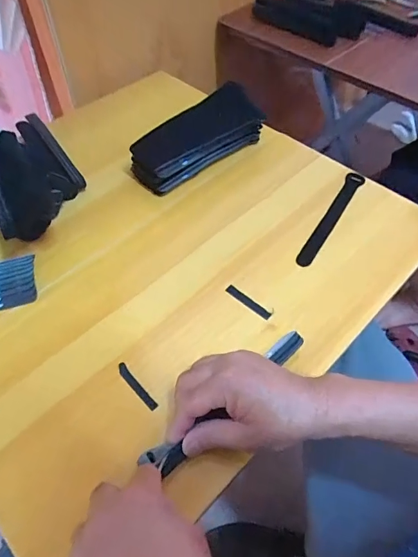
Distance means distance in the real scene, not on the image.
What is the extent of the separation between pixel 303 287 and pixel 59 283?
0.291 metres

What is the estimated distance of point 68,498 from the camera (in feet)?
1.161

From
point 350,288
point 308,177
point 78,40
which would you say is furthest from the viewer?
point 78,40

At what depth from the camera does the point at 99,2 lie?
0.959 m

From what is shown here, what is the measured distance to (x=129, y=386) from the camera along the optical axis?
1.342ft

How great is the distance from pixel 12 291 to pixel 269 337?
29.5cm

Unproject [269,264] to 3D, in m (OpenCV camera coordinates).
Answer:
(0.073, -0.017, 0.496)

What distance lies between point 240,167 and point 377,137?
0.986 metres

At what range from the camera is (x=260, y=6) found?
857mm

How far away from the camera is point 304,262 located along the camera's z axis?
1.652 ft

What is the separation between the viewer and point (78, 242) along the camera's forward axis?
1.745 feet

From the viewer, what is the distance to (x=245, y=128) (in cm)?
58.9

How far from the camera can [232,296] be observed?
470 millimetres

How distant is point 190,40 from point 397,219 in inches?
34.99

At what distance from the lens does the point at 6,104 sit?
30.83 inches

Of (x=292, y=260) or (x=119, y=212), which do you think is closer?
(x=292, y=260)

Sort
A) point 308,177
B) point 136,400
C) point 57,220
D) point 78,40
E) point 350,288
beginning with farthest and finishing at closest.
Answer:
1. point 78,40
2. point 308,177
3. point 57,220
4. point 350,288
5. point 136,400

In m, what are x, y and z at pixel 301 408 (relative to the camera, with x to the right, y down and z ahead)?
(0.074, 0.104, 0.324)

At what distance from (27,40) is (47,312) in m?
0.493

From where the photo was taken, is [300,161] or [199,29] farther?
[199,29]

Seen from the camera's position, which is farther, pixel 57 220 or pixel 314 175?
pixel 314 175

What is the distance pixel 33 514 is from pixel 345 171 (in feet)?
1.837

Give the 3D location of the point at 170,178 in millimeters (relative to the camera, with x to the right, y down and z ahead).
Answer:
(-53, -138, 561)
